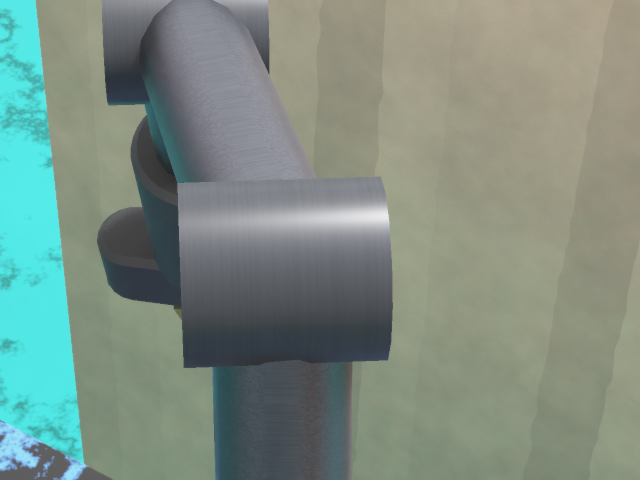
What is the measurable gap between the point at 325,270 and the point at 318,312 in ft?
0.041

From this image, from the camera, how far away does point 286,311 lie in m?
0.553

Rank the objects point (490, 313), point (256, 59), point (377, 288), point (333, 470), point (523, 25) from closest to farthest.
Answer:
point (377, 288), point (333, 470), point (256, 59), point (523, 25), point (490, 313)

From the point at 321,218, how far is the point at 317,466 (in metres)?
0.083

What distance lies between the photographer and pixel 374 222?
55.7cm

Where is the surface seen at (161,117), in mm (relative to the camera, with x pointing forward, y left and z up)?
(660, 55, 42)

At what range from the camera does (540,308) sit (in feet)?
3.719

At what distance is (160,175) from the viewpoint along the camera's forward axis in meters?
0.781

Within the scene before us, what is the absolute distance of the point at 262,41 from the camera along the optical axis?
0.707 m

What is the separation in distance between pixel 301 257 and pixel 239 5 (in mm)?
181

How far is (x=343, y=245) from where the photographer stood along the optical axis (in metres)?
0.554

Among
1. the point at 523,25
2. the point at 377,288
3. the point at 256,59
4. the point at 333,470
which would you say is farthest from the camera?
the point at 523,25

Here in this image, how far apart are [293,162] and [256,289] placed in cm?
6.3

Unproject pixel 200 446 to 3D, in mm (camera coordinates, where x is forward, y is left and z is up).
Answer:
(1446, 90, -156)

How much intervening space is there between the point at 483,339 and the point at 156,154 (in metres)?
0.443

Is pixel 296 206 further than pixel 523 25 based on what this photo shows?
No

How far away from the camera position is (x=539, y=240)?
109.5cm

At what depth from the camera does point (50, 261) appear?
6.860 feet

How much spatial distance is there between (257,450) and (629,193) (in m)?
0.492

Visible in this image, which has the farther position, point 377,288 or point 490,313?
point 490,313

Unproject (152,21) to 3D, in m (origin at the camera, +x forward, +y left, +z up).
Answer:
(0.702, 0.061, 0.080)

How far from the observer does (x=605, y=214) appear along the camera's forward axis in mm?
1053
